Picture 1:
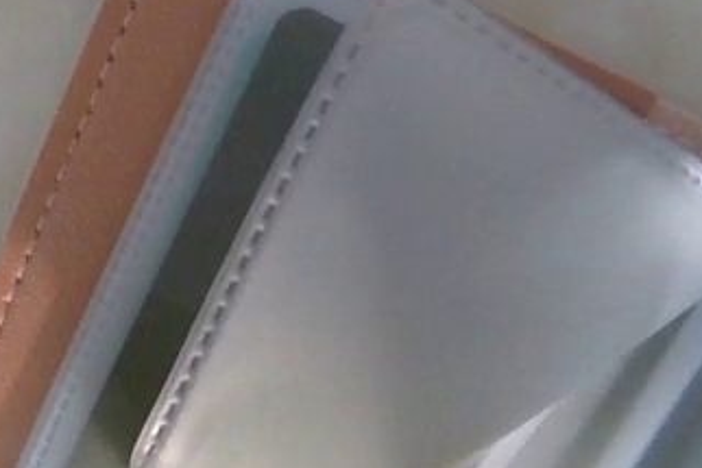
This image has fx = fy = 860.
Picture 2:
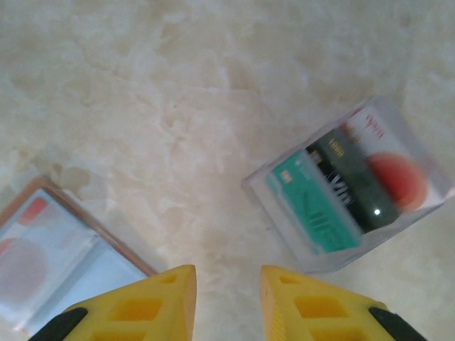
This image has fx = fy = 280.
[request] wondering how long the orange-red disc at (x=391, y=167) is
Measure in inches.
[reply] 1.8 in
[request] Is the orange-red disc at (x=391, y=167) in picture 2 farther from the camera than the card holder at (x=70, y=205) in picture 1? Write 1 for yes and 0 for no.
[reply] 1
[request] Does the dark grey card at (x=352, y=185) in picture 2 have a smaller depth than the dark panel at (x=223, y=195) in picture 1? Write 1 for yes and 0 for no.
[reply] 0
